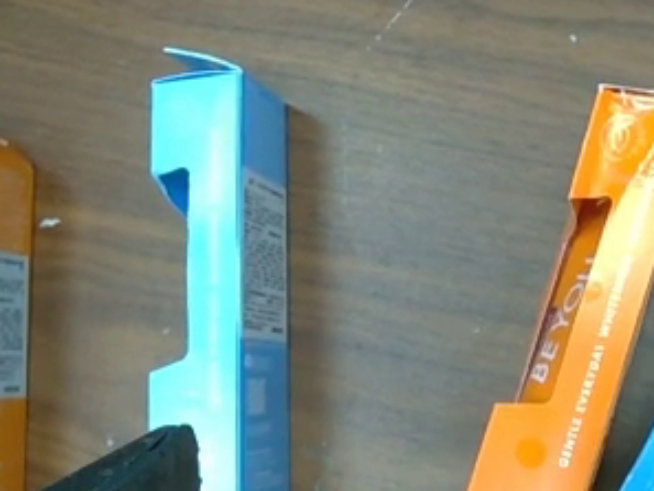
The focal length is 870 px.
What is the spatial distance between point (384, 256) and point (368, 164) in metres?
0.033

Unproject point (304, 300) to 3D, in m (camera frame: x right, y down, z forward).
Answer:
(-0.007, 0.020, 0.307)

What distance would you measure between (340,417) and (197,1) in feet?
0.538

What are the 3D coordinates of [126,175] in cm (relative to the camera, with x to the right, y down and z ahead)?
(-7.4, -2.5, 34.2)

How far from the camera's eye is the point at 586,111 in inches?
10.95

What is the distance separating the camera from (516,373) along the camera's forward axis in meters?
0.274

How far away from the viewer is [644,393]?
0.844 ft

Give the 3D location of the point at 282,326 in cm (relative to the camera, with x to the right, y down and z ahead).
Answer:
(-1.5, 2.8, 30.1)

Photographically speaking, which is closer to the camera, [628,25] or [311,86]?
[628,25]

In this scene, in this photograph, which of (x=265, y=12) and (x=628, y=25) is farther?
(x=265, y=12)

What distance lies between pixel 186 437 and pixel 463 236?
16.0 centimetres

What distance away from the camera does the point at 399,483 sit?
28.4 cm

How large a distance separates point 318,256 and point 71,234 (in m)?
0.103

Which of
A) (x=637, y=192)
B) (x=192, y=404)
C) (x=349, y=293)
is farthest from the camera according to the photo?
(x=349, y=293)

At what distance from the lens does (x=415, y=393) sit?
28.6 cm

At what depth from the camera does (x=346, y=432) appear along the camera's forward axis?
0.963 feet

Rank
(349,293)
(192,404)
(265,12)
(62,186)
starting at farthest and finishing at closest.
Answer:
1. (62,186)
2. (265,12)
3. (349,293)
4. (192,404)

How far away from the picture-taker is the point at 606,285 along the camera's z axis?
23.0 centimetres

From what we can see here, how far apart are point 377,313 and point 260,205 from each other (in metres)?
0.053

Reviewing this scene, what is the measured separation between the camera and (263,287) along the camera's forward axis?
289 mm

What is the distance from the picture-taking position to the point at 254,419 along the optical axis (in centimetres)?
27.8

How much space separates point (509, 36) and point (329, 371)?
0.128 m

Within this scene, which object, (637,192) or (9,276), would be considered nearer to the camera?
(637,192)
